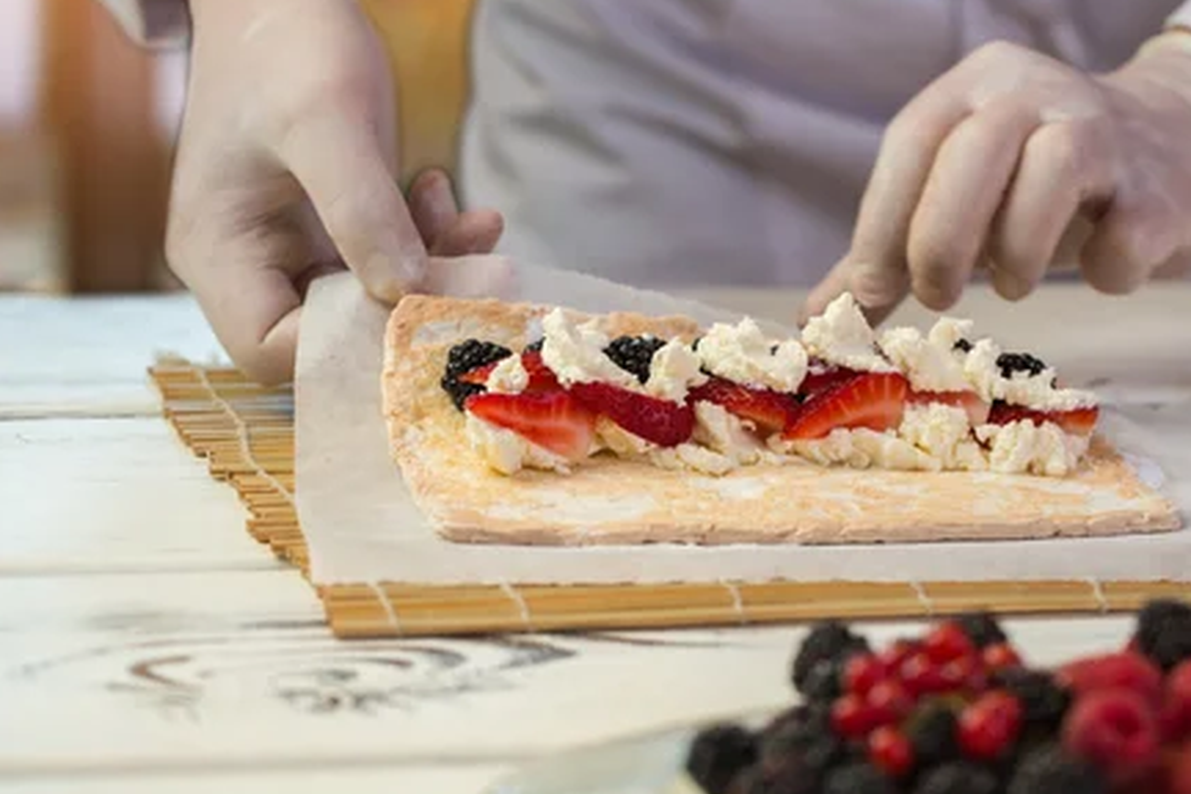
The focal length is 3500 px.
Prompt: Check which of the parchment paper and the latex glove at (288,122) is farther from the camera.
Response: The latex glove

Prompt: Relative to the camera, is the sliced strawberry at (853,406) farther off than the point at (778,20)? True or false?
Response: False

Prompt: Let me check the distance from the sliced strawberry at (853,406) to the strawberry on plate at (541,420).
Response: About 0.085 m

Prompt: At what distance from the camera does the strawberry on plate at (541,420) appear?
Response: About 0.907 m

Prompt: how far apart the latex glove at (288,122) and the bamboo rolling mat at (563,607)
Response: About 0.234 m

Prompt: Estimate how far the point at (685,544) lies from the parchment paper at (403,550) in the physical scene.
Response: About 0.070 m

Prompt: Please report the distance between the lens and the bamboo rolling mat.
Response: About 0.825 m

Prompt: Measure the point at (445,605) to the point at (243,591), straight line.
Response: About 0.053 m

